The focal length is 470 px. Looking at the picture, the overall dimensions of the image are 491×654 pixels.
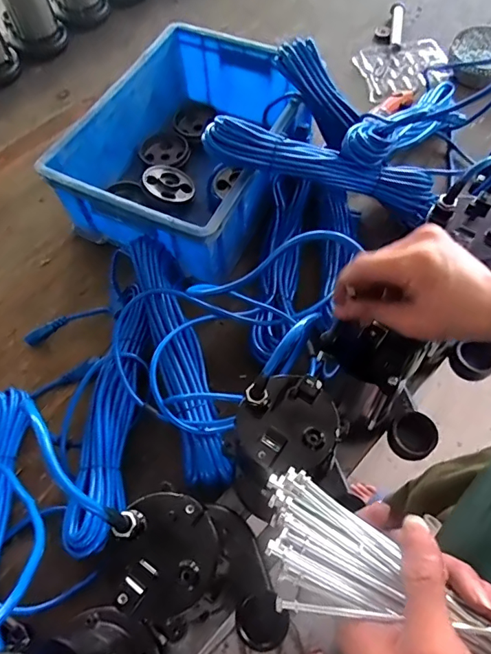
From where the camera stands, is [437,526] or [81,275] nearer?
[437,526]

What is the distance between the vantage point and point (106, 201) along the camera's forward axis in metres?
0.645

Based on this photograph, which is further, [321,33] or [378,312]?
[321,33]

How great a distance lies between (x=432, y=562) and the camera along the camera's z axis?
24.9 centimetres

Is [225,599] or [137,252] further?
[137,252]

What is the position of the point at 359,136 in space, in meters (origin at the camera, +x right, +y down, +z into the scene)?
(0.160, -0.268, 0.654)

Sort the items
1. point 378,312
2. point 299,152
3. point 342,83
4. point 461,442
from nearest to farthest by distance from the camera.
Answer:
1. point 378,312
2. point 299,152
3. point 342,83
4. point 461,442

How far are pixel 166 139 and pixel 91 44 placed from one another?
1.405 ft

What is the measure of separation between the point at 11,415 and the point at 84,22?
0.972 metres

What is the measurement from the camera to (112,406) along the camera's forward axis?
603 millimetres

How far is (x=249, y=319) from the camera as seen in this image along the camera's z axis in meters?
0.625

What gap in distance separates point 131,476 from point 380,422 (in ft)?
1.092

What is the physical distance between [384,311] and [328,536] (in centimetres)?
17.5

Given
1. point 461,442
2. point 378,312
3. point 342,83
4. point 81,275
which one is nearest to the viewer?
point 378,312

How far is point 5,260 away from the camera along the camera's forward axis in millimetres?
797

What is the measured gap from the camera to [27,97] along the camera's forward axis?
104.1 centimetres

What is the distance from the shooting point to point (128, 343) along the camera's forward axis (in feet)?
2.079

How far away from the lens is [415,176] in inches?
27.45

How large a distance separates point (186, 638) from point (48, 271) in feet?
1.880

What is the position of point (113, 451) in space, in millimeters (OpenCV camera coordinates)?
(-164, 156, 581)

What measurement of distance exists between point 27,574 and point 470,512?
1.282 ft

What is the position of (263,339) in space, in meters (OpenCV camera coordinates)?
(0.025, 0.017, 0.634)

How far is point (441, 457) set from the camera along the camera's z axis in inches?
55.73
